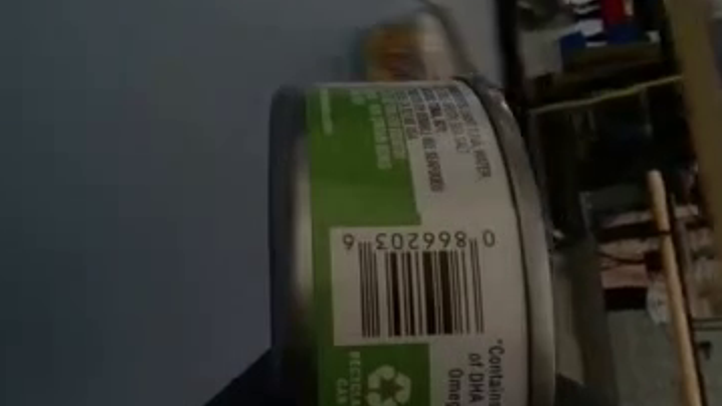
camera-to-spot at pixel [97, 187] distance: 0.166 meters
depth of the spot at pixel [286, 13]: 0.273 meters
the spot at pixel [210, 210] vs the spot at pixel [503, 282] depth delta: 0.124 meters
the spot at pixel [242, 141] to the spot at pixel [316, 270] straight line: 0.157 meters
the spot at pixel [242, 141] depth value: 0.227 meters
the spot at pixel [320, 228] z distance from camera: 0.079 meters
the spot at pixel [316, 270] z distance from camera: 0.077 meters
